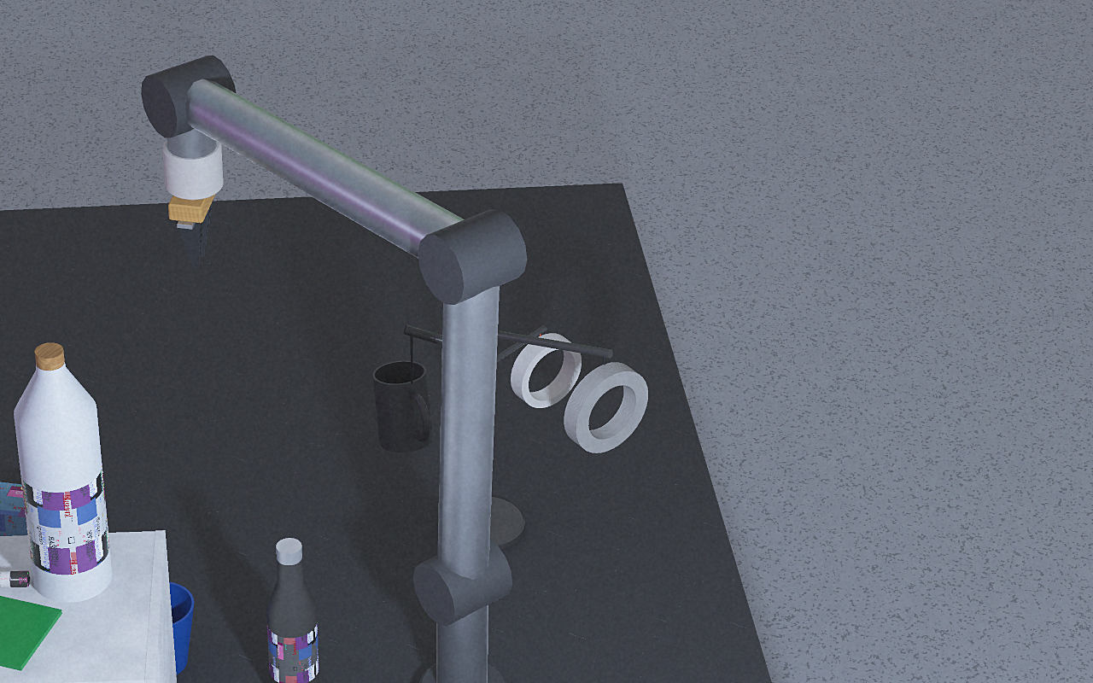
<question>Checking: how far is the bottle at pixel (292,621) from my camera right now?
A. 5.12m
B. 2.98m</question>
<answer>B</answer>
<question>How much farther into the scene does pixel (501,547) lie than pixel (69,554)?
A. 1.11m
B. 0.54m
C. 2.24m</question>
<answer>B</answer>
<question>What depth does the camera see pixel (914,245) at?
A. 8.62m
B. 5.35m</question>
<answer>B</answer>
